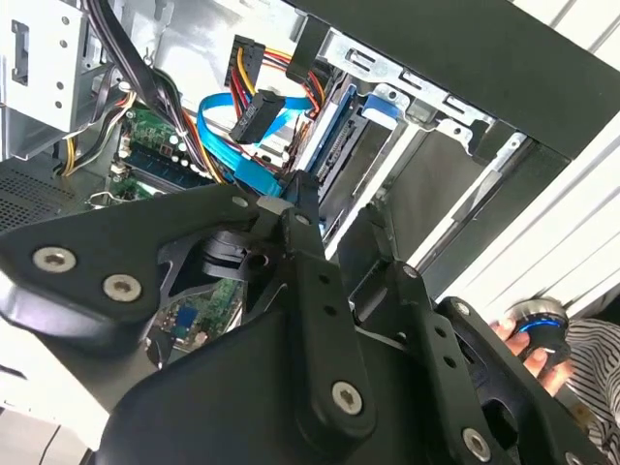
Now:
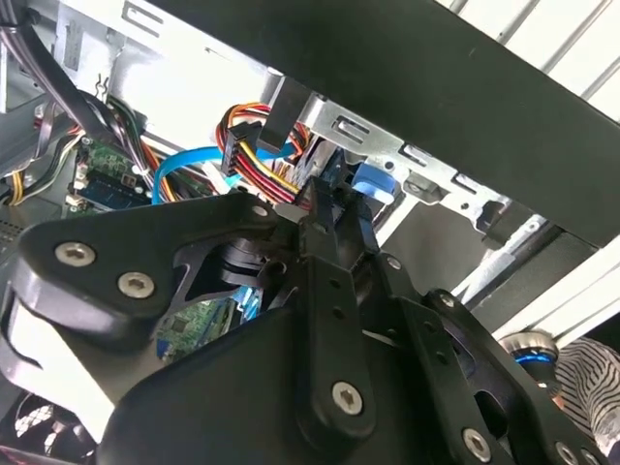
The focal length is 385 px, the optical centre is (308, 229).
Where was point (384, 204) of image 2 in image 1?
[390, 132]
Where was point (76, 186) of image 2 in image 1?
[120, 155]
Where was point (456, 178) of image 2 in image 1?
[447, 100]
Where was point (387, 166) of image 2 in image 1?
[390, 95]
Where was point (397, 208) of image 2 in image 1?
[401, 136]
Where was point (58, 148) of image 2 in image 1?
[106, 121]
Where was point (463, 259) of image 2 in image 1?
[461, 187]
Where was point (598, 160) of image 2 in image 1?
[561, 76]
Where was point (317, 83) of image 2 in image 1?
[333, 18]
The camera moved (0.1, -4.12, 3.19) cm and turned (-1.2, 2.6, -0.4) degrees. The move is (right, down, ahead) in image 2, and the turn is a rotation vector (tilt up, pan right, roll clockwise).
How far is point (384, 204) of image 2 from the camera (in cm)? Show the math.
Same point in image 1: (390, 132)
Lens distortion: small
Corrected for the turn = (390, 132) rotated by (1.2, -2.6, 0.4) degrees = (373, 125)
Disparity in y = 125 − 204 = -79 px
Pixels from centre = 125 − 229 = -104 px
Depth = (focal length × move down − pixels from centre × move ahead) ÷ disparity = (385 × (-4.12) − (-104) × 3.19) ÷ (-79) = (-1586.2 − (-331.76)) ÷ (-79) = -1254.44 ÷ (-79) = 15.9 cm
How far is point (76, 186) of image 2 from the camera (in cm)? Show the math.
Same point in image 1: (120, 155)
Lens distortion: small
Corrected for the turn = (120, 155) rotated by (1.2, -2.6, 0.4) degrees = (98, 143)
Disparity in y = 143 − 186 = -43 px
Pixels from centre = 143 − 229 = -86 px
Depth = (focal length × move down − pixels from centre × move ahead) ÷ disparity = (385 × (-4.12) − (-86) × 3.19) ÷ (-43) = (-1586.2 − (-274.34)) ÷ (-43) = -1311.86 ÷ (-43) = 30.5 cm
